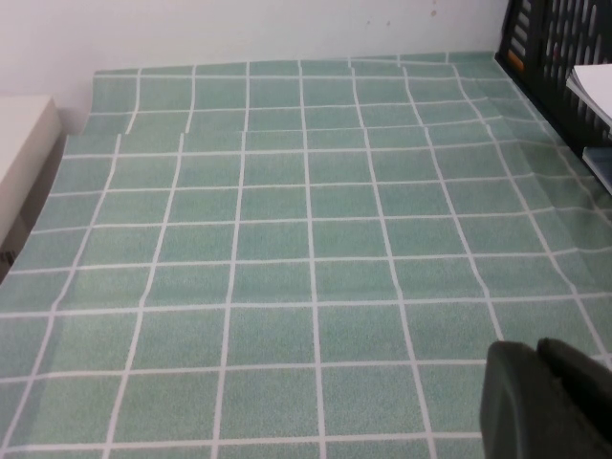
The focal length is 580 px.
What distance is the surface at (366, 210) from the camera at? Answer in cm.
41

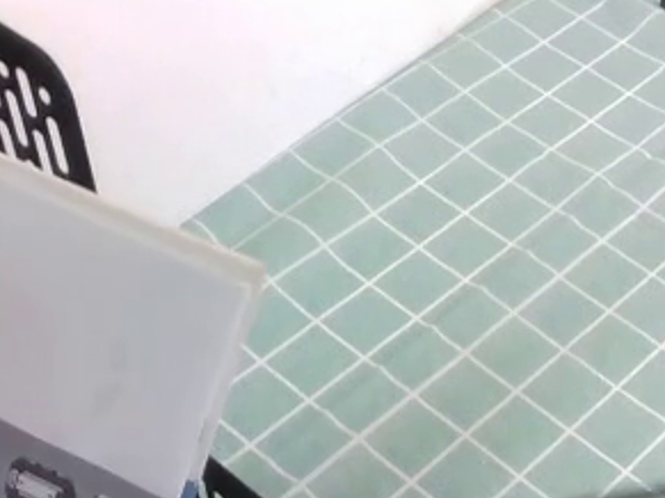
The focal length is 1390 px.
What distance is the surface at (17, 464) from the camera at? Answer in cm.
54

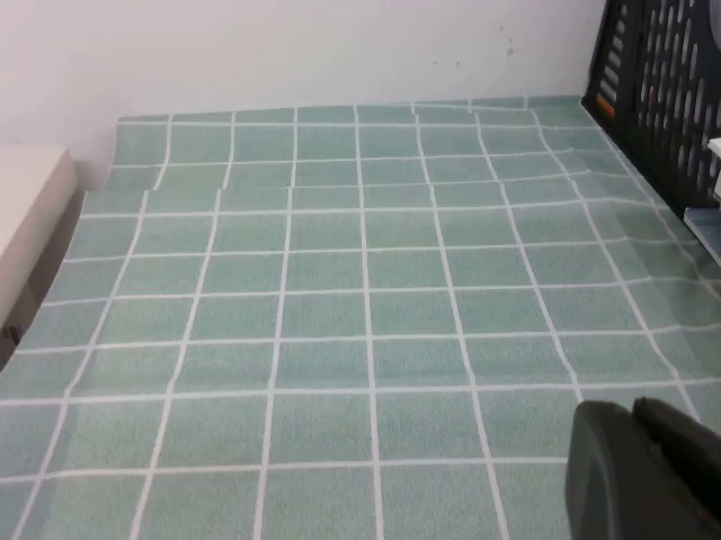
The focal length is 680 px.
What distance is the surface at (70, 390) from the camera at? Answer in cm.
34

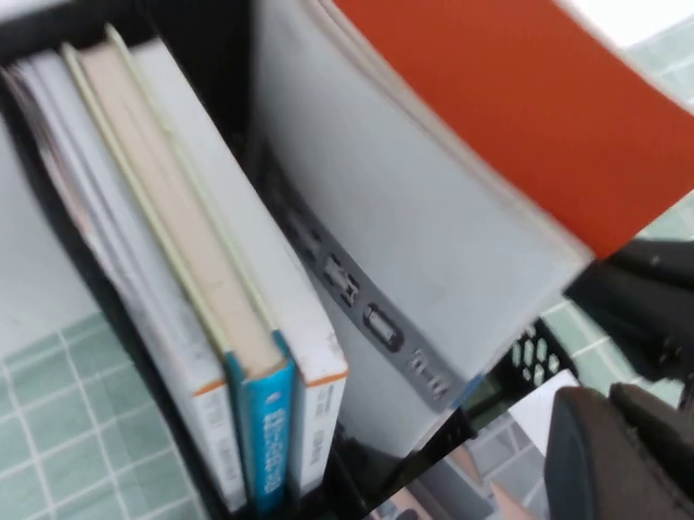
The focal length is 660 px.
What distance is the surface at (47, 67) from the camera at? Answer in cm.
32

